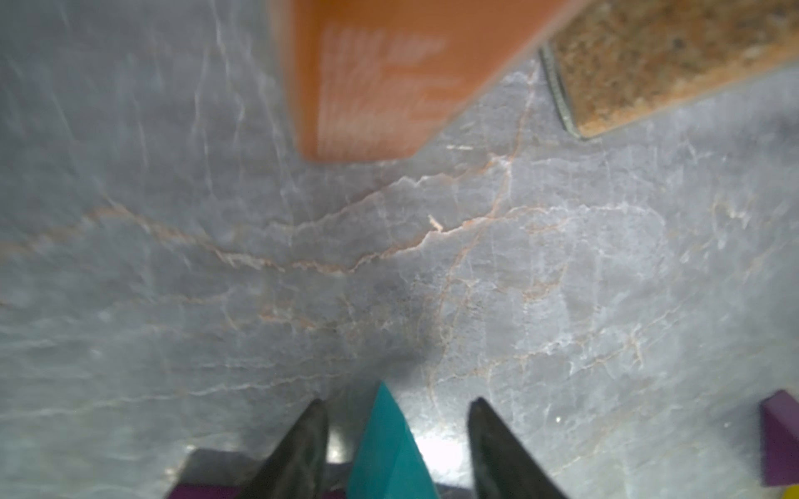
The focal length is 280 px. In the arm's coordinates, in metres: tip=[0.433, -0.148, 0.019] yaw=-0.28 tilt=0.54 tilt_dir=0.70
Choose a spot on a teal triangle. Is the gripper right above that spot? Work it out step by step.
Teal triangle: at (389, 473)
Going straight down, the gripper lands at: (391, 401)
Error right in the image ≈ -0.007 m
Error up in the image ≈ -0.007 m
Image right, in the arm's axes = (cos(yaw), sin(yaw)) = (cos(-0.28), sin(-0.28)) = (0.961, -0.276)
Image up, in the arm's axes = (-sin(yaw), cos(yaw)) = (0.276, 0.961)
Move = error right × image right + error up × image up = -0.007 × (0.961, -0.276) + (-0.007) × (0.276, 0.961) = (-0.009, -0.005) m
Target = tip + move = (0.433, -0.148) + (-0.009, -0.005) = (0.424, -0.153) m
Distance to move = √((-0.009)² + (-0.005)²) = 0.010 m
Lined up (within 0.02 m)? 0.010 < 0.02, so yes
